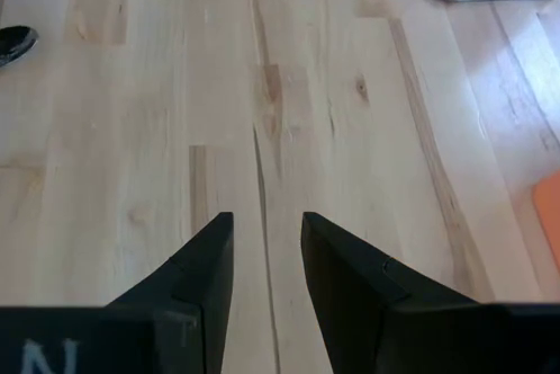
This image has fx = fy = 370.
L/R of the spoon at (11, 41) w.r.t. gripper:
left
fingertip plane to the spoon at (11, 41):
16.3cm
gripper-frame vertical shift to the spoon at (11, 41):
up: 5.0cm
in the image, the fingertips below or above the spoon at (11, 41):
below
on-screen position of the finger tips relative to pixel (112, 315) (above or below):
above
